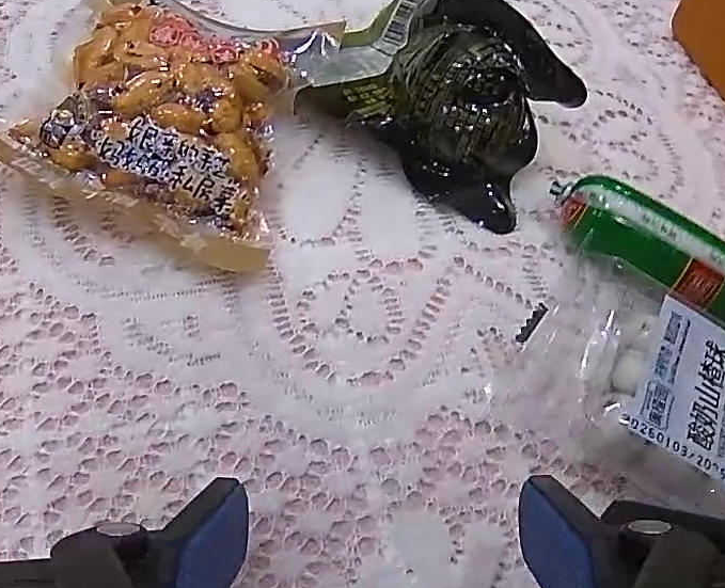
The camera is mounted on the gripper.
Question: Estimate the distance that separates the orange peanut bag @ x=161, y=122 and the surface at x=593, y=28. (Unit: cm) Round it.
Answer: 20 cm

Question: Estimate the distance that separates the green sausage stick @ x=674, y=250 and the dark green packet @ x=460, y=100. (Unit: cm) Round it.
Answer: 8 cm

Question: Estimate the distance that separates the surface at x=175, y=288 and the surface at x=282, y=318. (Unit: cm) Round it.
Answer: 3 cm

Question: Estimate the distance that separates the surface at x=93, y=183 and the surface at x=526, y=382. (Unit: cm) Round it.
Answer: 13 cm

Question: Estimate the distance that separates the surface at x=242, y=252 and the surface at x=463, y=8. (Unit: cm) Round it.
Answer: 11 cm

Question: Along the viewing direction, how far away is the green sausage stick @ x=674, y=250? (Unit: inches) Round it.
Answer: 8 in

